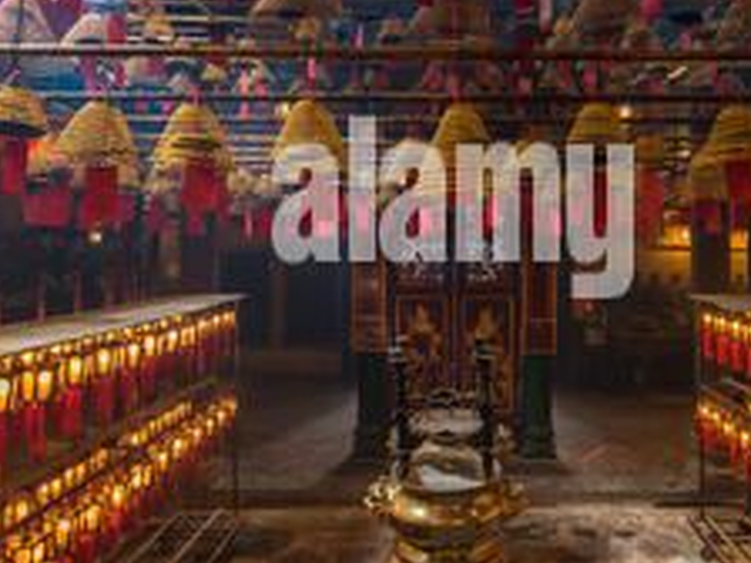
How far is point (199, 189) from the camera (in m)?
4.46
